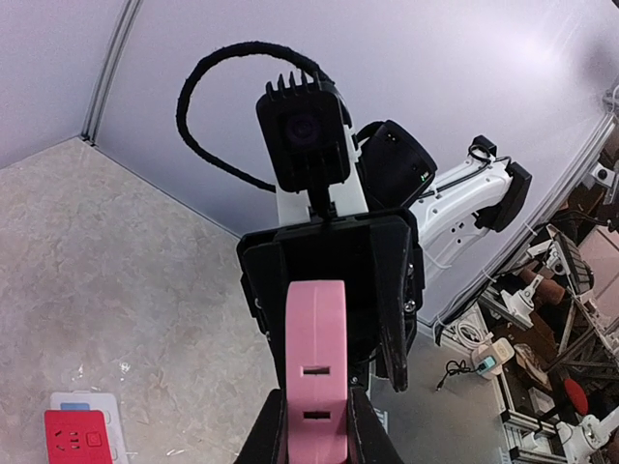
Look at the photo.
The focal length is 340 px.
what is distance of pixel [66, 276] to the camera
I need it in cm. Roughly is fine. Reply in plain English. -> The distance between the lens and pixel [66, 276] is 41 centimeters.
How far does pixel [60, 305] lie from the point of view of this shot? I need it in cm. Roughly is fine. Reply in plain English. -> The camera sees pixel [60, 305] at a depth of 37 centimeters.
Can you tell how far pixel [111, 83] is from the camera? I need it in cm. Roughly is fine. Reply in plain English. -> The scene depth at pixel [111, 83] is 67 centimeters.
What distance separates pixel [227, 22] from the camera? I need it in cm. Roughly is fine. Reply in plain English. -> Along the camera's viewing axis, pixel [227, 22] is 59 centimeters out.
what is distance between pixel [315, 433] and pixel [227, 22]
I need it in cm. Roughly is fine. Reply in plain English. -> The vector from pixel [315, 433] to pixel [227, 22] has a length of 72 centimeters.
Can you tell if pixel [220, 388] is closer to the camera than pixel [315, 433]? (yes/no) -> No.
